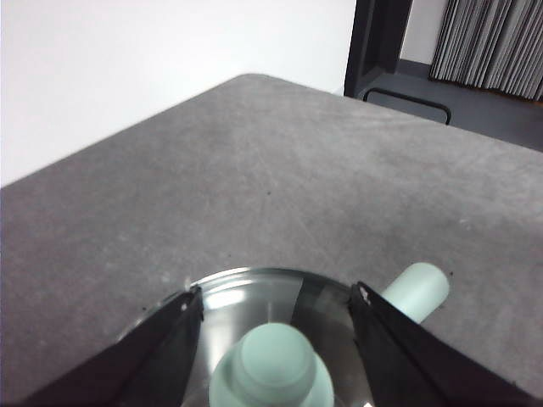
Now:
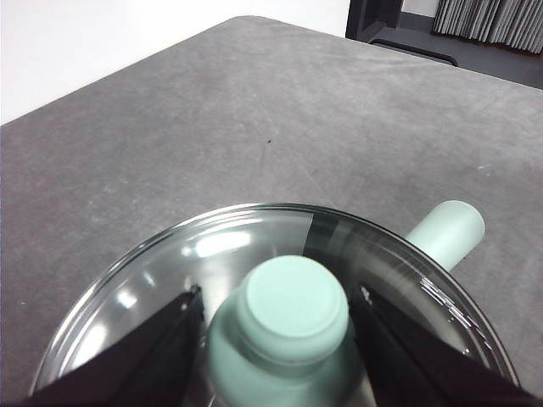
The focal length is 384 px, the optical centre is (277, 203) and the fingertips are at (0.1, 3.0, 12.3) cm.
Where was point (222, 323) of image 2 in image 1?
[222, 372]
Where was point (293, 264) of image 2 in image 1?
[278, 332]
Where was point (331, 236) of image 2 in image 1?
[318, 296]
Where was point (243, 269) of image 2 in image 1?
[242, 322]
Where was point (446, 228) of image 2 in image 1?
[416, 287]
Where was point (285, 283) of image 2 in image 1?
[271, 347]
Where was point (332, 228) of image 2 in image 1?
[319, 290]
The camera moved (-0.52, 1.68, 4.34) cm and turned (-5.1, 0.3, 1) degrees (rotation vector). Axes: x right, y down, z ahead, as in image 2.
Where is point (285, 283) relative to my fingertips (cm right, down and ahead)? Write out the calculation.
In image 1: (271, 347)
Lens distortion: small, but there's too little parallax to triangulate reliably
Depth ≈ 10.7 cm
Right of the camera = (x − centre x) × depth ÷ focal length = (285 − 277) × 10.7 ÷ 384 = 0.2 cm
Down from the camera = (y − centre y) × depth ÷ focal length = (283 − 203) × 10.7 ÷ 384 = 2.2 cm
Offset = (right, down, depth) − fingertips = (0.2, 2.2, 10.7) − (0.1, 3.0, 12.3) = (0.1, -0.8, -1.6) cm
Between the fingers? maybe
